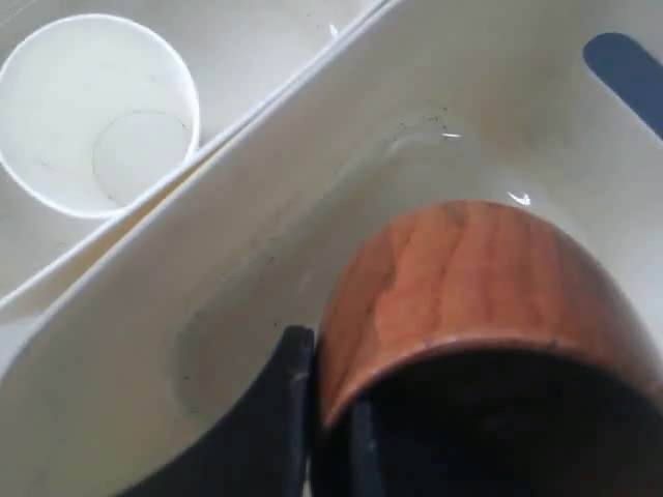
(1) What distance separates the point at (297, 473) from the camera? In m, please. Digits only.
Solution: 0.06
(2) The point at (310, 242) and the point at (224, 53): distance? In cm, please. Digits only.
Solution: 11
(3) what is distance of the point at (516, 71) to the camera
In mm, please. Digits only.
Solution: 216
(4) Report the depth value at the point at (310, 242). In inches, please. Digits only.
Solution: 11
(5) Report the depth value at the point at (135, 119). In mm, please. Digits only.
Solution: 268
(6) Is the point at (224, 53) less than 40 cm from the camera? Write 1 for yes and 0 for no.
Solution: 1
